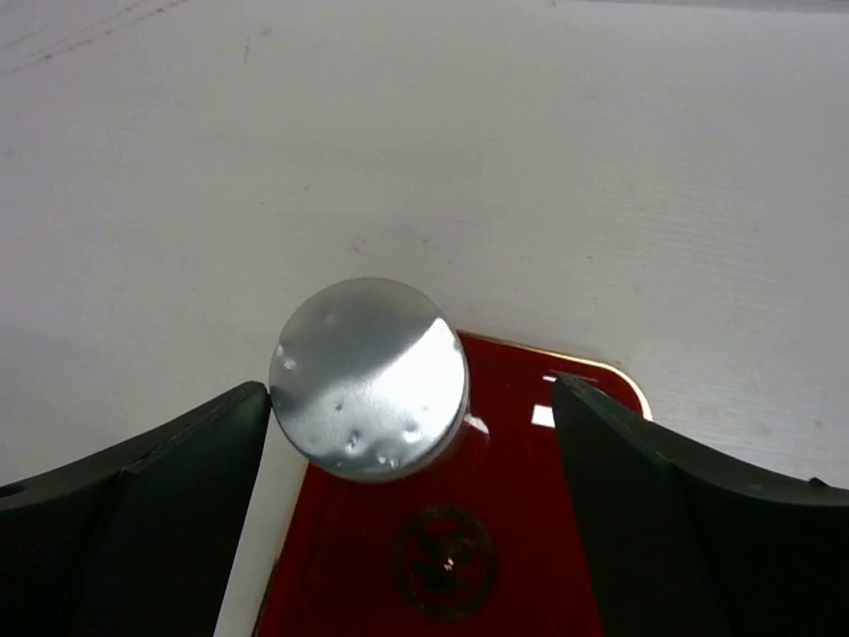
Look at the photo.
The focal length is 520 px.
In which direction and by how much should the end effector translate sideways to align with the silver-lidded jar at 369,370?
Left by 1.1 centimetres
